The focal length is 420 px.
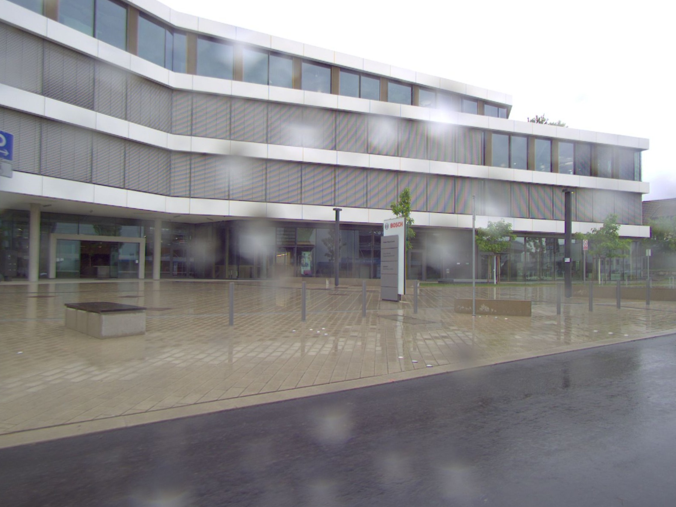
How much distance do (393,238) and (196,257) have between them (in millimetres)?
23672

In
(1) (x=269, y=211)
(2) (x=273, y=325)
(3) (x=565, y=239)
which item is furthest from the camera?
(1) (x=269, y=211)

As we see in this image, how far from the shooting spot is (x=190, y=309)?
11421 millimetres

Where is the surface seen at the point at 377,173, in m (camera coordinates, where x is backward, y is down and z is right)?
(-34.18, -6.23, 3.15)

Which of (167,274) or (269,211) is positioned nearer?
(269,211)

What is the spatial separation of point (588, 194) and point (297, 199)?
93.8 feet

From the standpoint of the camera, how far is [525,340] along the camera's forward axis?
25.3 ft

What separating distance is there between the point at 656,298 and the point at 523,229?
74.3 ft

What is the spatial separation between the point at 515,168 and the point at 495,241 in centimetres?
1278

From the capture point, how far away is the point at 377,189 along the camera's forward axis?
3417 centimetres

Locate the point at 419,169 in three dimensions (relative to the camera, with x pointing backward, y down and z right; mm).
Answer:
(-35088, -6683, 6723)

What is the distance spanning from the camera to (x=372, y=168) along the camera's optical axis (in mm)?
34229

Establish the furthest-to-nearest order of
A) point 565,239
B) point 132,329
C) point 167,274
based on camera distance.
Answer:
point 167,274 → point 565,239 → point 132,329

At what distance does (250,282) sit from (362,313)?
22.4m

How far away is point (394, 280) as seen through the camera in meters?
15.3

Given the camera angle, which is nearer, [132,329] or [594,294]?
[132,329]

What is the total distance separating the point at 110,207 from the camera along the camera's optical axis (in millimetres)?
27757

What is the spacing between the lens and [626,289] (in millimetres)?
18229

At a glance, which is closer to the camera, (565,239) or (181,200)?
(565,239)

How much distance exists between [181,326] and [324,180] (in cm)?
2521

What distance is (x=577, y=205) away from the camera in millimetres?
40955

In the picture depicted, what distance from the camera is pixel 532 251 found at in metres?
49.5

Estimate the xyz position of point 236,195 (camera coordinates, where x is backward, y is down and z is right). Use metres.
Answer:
(-30.56, -4.10, -7.41)
